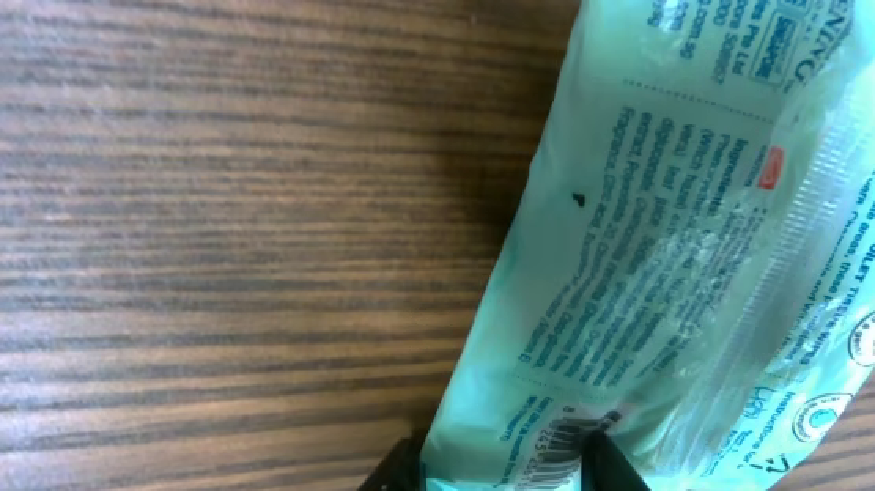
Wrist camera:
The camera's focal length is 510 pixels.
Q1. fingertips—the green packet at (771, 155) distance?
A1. 2.7 inches

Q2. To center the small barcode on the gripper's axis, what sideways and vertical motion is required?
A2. right: 0.4 inches; down: 0.2 inches

